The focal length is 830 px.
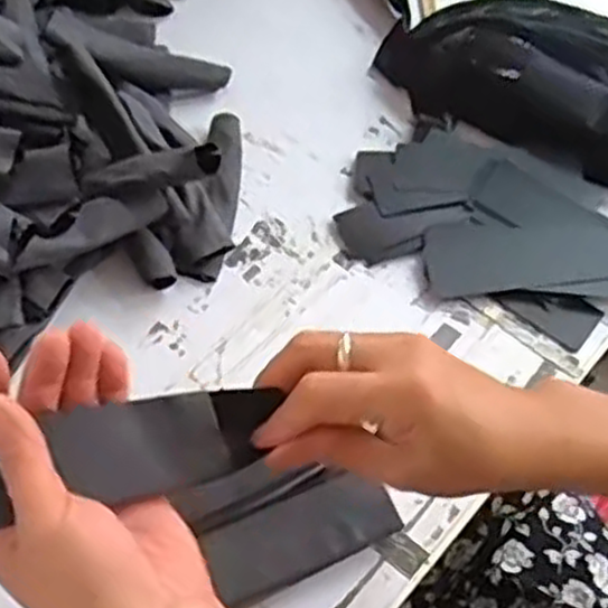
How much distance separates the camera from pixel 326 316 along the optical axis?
611mm

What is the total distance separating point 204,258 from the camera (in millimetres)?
621

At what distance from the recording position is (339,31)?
794 mm

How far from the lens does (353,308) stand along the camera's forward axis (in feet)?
2.025

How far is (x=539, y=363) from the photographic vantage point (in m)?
0.608

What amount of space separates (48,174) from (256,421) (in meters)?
0.275

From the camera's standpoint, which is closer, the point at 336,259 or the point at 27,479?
the point at 27,479

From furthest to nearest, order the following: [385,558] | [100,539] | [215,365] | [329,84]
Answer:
[329,84], [215,365], [385,558], [100,539]

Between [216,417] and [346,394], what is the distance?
0.203 ft

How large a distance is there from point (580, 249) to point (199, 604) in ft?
1.448

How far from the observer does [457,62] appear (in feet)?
2.230

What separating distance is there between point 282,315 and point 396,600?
0.721ft

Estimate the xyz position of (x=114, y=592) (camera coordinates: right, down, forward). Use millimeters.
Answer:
(-73, 111, 311)

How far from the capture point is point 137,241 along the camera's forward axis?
609 millimetres

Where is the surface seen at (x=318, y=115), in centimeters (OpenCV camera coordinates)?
(1.2, -16.0, 72.1)

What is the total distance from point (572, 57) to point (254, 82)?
0.263m

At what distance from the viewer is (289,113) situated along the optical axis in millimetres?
717

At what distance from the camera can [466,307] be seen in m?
0.630

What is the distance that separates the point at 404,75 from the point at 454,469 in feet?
1.455

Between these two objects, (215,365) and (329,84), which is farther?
(329,84)

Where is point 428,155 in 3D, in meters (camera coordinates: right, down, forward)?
(0.103, -0.123, 0.697)

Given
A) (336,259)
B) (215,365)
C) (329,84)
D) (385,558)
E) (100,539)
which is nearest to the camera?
(100,539)

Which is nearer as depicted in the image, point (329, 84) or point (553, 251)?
point (553, 251)
